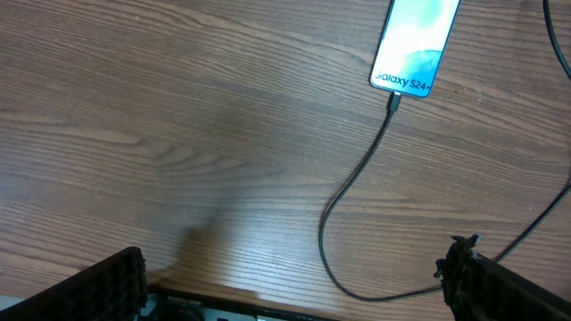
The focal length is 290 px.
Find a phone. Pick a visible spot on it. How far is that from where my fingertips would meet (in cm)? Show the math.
Where the fingertips would meet: pixel (283, 263), depth ~ 9.5 cm
Phone: pixel (421, 18), depth ~ 33.1 cm
Forward = object depth - fingertip depth = 33.1 - 9.5 = 23.6 cm
Right of the fingertips ~ 15.6 cm
Down from the fingertips ~ -19.8 cm
Total distance = sqrt(forward**2 + right**2 + down**2) = sqrt(23.6**2 + 15.6**2 + (-19.8)**2) = 34.5 cm
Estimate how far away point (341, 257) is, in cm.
40.4
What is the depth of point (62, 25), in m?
0.331
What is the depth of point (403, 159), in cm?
37.5
